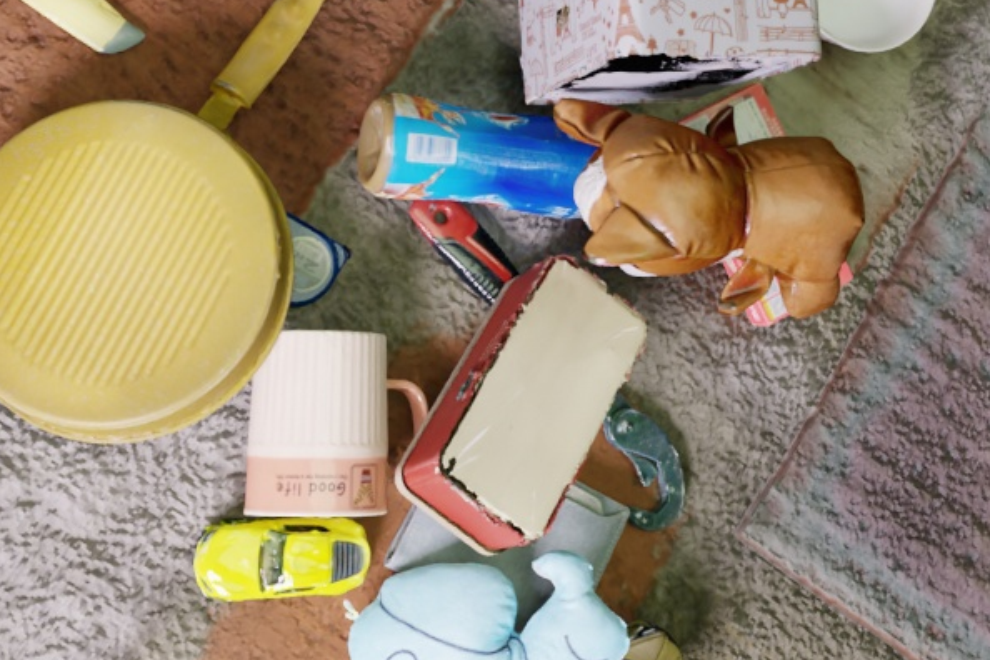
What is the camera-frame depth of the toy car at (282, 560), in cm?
91.5
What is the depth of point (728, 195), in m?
0.885
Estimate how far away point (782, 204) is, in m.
1.040
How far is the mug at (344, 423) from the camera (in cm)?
91.6
